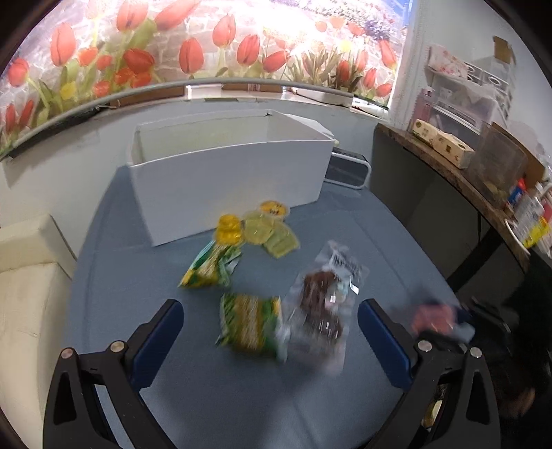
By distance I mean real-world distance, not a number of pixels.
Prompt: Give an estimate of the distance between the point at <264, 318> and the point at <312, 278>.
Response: 3.1 in

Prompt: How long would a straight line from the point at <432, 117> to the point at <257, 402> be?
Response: 42.4 in

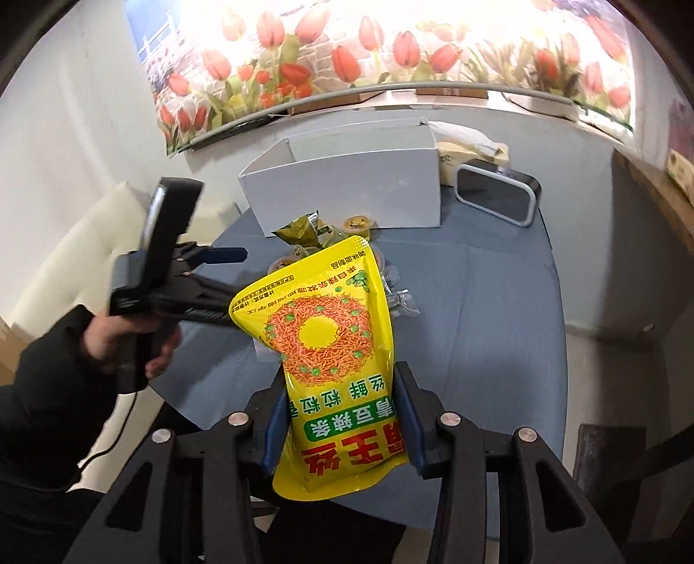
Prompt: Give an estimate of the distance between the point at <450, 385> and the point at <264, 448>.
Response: 7.4 in

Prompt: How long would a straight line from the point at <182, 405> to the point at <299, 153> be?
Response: 20.0 in

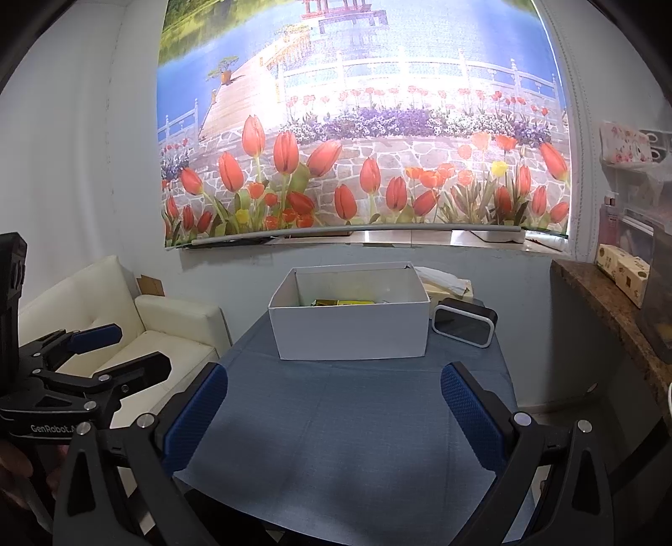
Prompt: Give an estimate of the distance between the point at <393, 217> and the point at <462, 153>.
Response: 10.8 in

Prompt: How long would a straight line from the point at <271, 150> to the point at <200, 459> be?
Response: 30.0 in

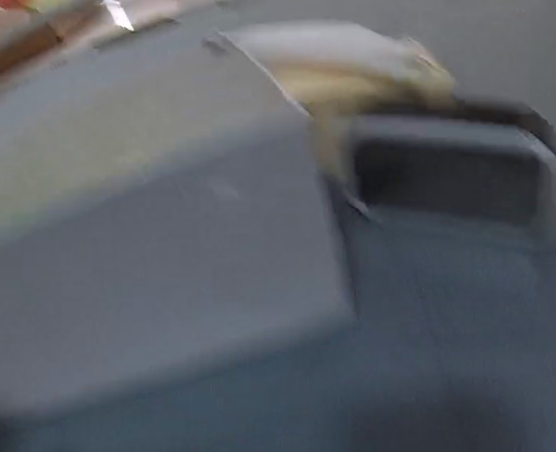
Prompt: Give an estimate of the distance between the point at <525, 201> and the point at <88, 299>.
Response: 9.6 in

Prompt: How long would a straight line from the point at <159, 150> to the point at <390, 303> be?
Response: 8.9 in

